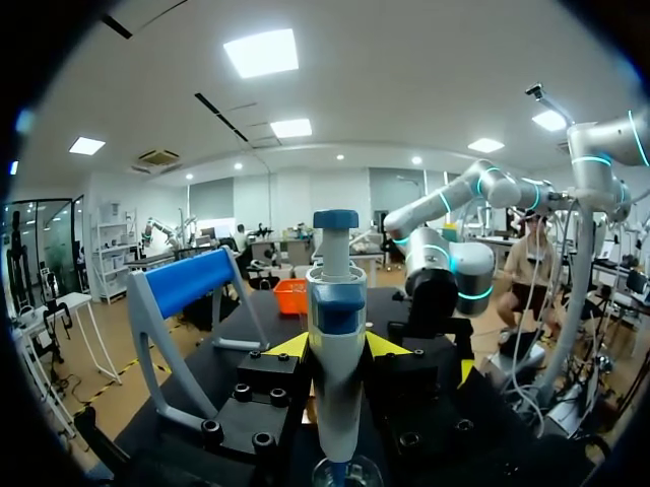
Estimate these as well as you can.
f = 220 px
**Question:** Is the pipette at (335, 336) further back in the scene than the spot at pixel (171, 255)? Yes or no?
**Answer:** no

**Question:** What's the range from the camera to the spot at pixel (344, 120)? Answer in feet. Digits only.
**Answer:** 9.3

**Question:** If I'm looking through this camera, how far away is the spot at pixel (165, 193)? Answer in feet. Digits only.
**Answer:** 14.4

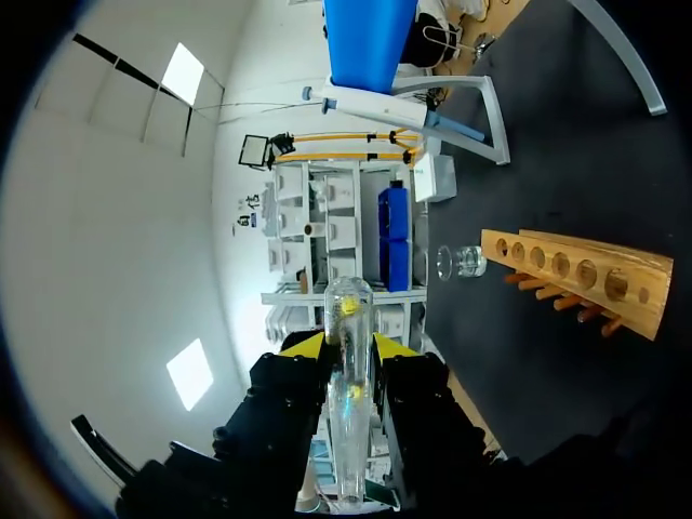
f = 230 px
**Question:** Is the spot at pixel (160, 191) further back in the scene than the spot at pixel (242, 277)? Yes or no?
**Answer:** no

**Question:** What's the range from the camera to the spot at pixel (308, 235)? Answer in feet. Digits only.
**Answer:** 5.4

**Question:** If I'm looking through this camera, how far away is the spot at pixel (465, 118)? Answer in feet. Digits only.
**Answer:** 1.2

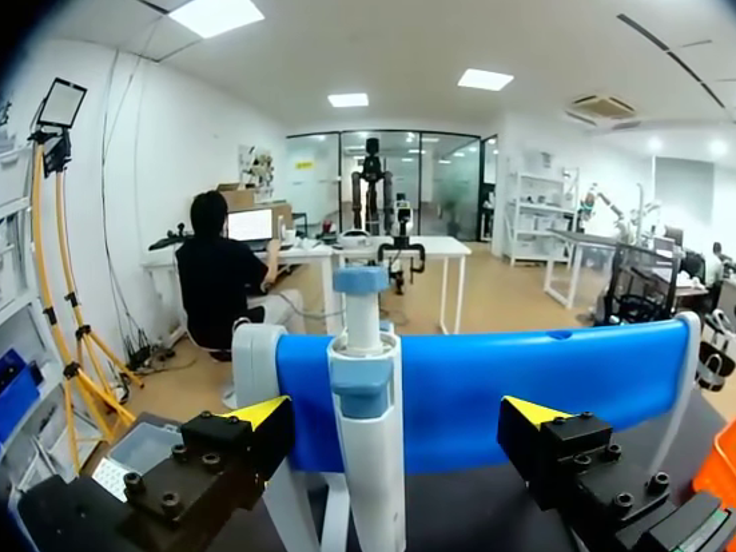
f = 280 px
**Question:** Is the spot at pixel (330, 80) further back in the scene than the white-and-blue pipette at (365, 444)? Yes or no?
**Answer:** yes

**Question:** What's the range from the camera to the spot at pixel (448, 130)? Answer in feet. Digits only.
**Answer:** 16.1

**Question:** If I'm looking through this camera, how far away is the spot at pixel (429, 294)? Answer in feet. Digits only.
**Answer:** 9.6

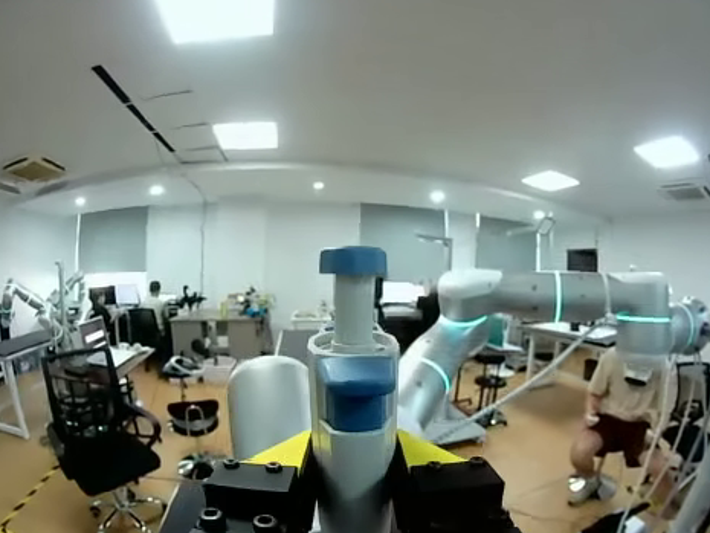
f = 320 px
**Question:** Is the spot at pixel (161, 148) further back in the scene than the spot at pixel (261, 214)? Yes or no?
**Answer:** no

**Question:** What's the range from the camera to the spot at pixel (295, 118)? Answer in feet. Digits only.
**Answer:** 8.6

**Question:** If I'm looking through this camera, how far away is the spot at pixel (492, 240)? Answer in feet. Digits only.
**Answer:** 19.7

